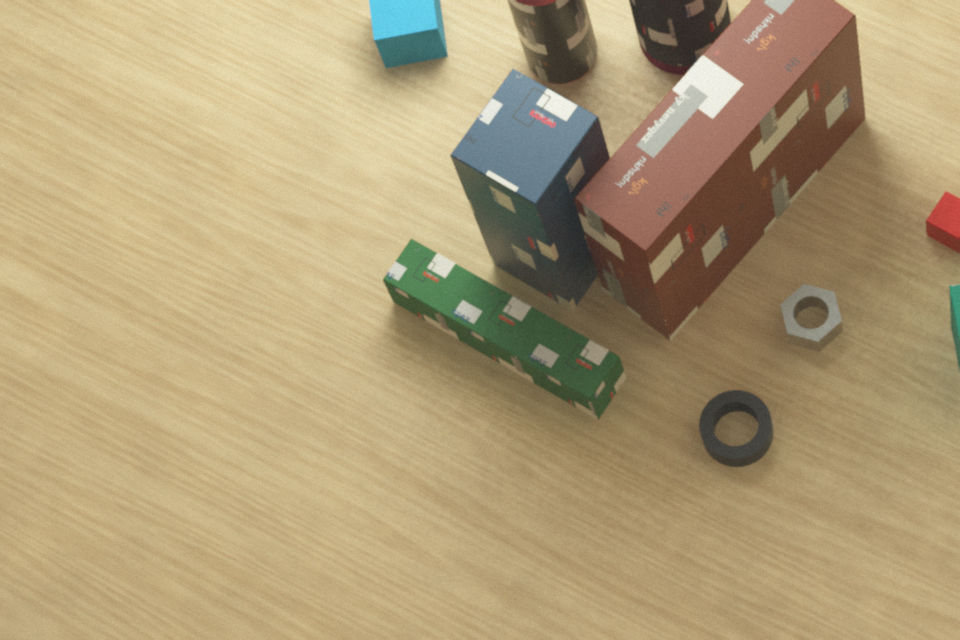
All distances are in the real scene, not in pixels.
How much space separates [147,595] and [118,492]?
8.1cm

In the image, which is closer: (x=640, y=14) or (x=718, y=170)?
(x=718, y=170)

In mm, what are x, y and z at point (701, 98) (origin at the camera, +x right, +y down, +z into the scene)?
(148, -148, 2067)

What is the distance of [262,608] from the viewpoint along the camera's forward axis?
2.160 meters

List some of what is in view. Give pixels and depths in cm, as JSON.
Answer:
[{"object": "box", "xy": [505, 329], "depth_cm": 215.9}, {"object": "nut", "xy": [807, 300], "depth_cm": 216.6}]

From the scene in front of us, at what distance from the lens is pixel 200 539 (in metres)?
2.185

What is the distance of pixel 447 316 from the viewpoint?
2170mm

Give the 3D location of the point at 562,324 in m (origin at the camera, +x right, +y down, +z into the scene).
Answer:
(0.057, 0.003, 2.154)

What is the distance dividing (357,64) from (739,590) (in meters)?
0.498

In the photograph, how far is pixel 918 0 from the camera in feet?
7.385

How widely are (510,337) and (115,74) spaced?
39.6 cm

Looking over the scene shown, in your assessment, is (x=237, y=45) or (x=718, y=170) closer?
(x=718, y=170)

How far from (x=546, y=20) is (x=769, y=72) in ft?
0.610

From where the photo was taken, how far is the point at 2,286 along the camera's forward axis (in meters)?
2.282

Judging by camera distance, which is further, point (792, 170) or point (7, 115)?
point (7, 115)

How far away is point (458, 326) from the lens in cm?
217.4

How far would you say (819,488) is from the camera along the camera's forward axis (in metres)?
2.128

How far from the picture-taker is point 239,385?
2224 millimetres
